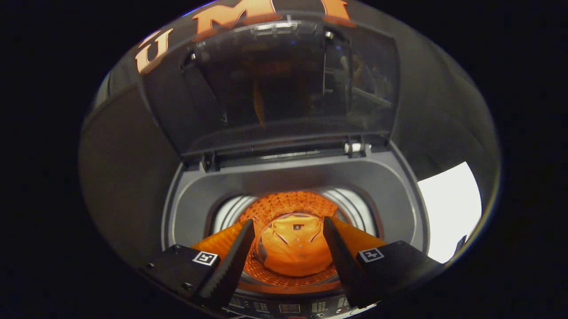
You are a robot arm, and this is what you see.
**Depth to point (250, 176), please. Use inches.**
8.6 inches

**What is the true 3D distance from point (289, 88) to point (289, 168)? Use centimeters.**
13.6 centimeters

